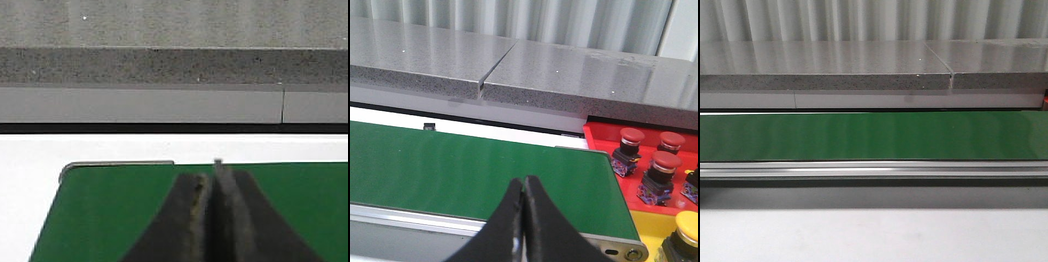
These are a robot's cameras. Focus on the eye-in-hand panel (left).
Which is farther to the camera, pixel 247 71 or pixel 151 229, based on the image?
pixel 247 71

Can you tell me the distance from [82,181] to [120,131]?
0.228 metres

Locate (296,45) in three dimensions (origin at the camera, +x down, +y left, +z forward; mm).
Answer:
(-87, -126, 562)

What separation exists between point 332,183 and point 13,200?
0.891 feet

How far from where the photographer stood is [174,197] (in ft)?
0.356

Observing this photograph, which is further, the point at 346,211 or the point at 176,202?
the point at 346,211

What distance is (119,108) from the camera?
1.975 ft

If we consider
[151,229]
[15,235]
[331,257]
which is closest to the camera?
[151,229]

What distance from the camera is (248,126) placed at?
0.606 metres

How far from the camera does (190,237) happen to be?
3.62 inches

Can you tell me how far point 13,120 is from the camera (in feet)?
2.016

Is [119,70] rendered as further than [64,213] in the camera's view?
Yes

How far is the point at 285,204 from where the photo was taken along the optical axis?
357 mm

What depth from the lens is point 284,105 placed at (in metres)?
0.590

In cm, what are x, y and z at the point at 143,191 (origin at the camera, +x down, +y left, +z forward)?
(3.9, 2.0, 37.6)

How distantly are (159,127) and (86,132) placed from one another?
0.080 m

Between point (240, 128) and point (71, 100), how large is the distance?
0.600 feet

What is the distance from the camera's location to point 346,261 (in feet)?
1.015

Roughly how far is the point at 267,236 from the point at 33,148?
513mm

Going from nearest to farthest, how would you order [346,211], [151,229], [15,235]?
[151,229] < [346,211] < [15,235]

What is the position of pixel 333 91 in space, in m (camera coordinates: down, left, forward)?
(-0.041, -0.167, 0.578)

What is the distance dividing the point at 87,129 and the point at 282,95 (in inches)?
8.36

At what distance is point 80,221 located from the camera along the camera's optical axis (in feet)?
1.155
